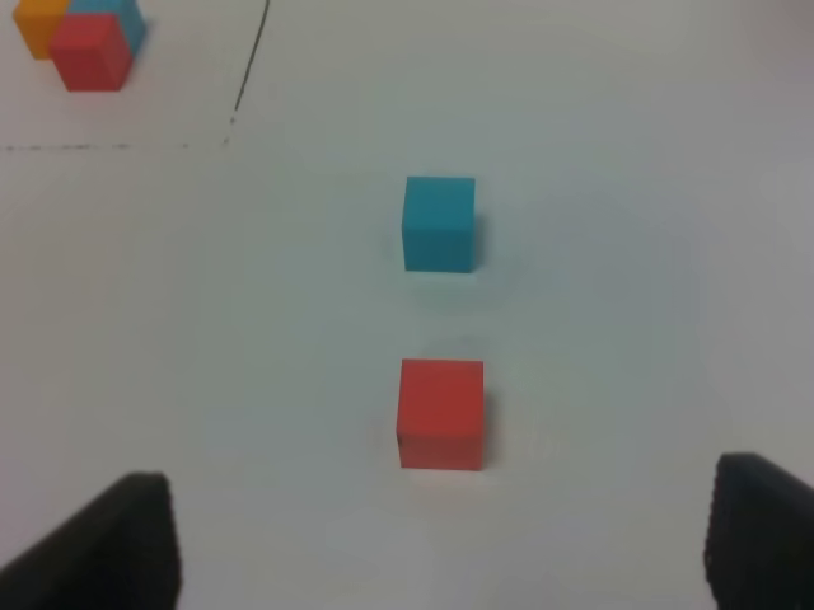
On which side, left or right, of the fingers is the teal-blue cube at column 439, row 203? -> right
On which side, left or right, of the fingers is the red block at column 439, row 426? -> right
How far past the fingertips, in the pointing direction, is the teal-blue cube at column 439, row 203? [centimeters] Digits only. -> 32.9
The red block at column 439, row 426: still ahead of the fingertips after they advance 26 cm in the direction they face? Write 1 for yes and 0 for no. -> 0
